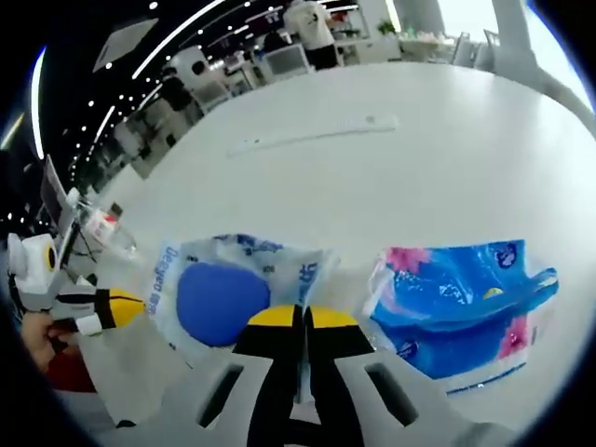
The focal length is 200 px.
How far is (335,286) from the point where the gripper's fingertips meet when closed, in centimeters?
1.9

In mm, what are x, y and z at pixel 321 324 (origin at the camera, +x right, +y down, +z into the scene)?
(9, 50, 84)

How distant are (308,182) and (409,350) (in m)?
0.187

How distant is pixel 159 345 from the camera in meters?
0.141

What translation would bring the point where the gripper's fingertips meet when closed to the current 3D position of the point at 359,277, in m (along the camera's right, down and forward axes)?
(0.031, -0.013, 0.009)

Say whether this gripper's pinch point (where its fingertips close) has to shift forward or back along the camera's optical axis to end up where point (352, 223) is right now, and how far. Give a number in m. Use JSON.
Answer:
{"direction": "forward", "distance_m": 0.040}

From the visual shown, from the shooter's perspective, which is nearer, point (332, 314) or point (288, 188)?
point (332, 314)

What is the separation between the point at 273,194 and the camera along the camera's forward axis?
225 mm

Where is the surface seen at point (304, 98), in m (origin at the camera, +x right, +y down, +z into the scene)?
(0.005, -0.307, 0.431)

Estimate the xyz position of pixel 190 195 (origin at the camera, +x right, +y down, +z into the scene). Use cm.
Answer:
(-19.3, -4.3, 30.2)

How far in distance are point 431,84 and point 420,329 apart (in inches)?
21.12

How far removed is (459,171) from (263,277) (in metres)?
0.225

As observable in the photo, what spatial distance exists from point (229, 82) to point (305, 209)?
3112 mm

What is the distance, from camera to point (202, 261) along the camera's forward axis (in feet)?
0.597

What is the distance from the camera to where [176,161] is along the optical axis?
1.558 ft

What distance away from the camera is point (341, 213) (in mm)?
178

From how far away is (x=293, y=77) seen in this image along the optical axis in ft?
2.238

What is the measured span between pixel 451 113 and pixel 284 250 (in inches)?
13.72

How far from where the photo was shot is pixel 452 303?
0.246 ft

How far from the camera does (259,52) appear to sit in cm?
304.6

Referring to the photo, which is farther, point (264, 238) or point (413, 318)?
point (264, 238)

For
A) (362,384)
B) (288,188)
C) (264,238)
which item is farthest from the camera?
(288,188)

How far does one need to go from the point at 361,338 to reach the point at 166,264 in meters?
0.226

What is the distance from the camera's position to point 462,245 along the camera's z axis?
0.390 ft

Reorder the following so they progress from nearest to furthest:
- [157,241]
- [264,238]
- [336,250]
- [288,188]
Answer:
1. [336,250]
2. [264,238]
3. [288,188]
4. [157,241]

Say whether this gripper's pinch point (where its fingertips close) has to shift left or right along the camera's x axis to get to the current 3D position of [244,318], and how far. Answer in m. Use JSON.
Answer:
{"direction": "left", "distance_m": 0.054}
